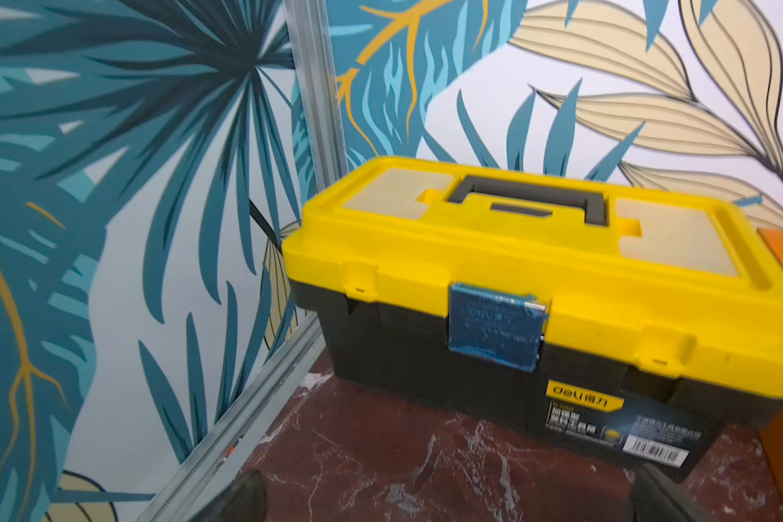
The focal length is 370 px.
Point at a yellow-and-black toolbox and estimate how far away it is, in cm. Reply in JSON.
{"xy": [581, 312], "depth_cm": 22.9}
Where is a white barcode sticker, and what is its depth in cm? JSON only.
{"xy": [650, 449], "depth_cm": 28.2}
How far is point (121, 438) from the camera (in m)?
0.297
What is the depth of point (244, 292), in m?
0.406
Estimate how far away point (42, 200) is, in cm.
22.9
